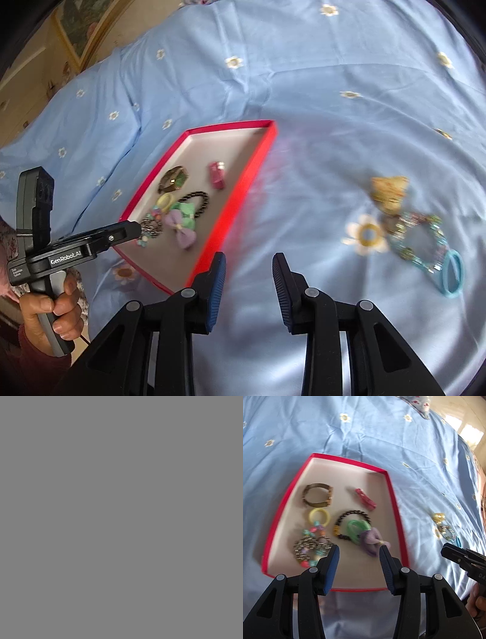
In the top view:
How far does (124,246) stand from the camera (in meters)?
0.268

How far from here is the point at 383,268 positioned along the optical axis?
12.2 centimetres

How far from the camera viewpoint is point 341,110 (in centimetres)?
26.5

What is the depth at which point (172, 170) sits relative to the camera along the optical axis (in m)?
0.333

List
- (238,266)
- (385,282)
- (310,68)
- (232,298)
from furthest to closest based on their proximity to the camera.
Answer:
(310,68) → (238,266) → (232,298) → (385,282)

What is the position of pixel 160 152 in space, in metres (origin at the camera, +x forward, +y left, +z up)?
(0.474, 0.245, 0.161)

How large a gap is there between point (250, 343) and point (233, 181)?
20.5cm

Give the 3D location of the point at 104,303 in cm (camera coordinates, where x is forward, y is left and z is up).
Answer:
(18.7, 20.9, -13.7)

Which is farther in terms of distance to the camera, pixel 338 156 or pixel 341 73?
pixel 341 73

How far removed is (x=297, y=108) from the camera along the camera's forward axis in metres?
0.317

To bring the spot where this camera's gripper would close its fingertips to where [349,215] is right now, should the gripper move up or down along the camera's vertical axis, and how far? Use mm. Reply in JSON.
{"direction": "up", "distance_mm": 30}

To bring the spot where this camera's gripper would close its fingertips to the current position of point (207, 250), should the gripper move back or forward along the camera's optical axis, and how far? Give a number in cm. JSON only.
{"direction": "forward", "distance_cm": 5.3}

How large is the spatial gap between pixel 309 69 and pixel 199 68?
0.333m

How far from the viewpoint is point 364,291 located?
0.383 feet

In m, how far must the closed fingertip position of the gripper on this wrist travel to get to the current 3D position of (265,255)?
0.048

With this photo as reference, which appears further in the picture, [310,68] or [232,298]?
[310,68]

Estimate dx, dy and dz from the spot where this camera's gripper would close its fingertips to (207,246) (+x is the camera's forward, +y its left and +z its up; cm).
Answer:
(5.2, 4.1, -0.1)

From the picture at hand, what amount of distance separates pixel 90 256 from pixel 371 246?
24.9 cm

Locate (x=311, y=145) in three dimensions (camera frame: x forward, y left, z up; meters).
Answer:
(0.254, -0.096, 0.093)

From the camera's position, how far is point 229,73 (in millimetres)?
426

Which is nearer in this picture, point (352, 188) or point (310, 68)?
point (352, 188)

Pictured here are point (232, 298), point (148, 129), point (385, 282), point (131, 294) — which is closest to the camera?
point (385, 282)

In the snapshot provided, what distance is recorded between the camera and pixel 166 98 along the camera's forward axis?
57.1 cm

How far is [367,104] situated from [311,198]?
0.240 m

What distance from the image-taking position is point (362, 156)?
20.1cm

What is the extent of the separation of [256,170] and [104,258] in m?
0.313

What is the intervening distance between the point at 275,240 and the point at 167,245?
15.0cm
